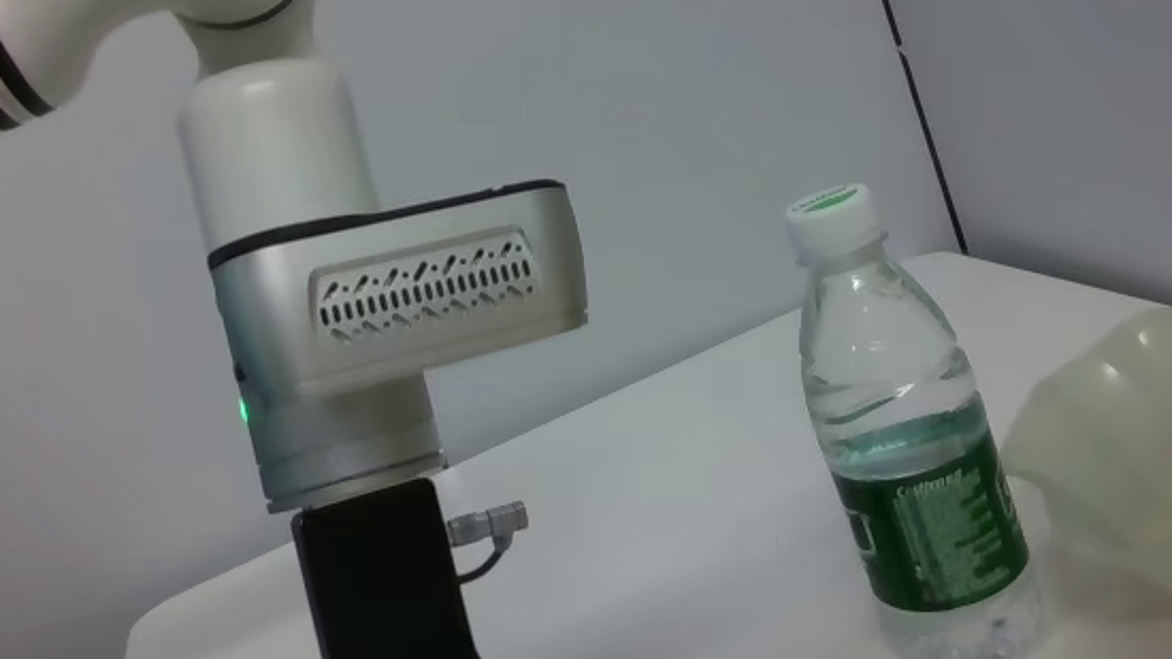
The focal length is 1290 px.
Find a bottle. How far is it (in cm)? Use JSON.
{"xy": [913, 463], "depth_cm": 44.4}
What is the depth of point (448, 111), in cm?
83.5
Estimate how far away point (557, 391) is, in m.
0.879
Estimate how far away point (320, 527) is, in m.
0.382
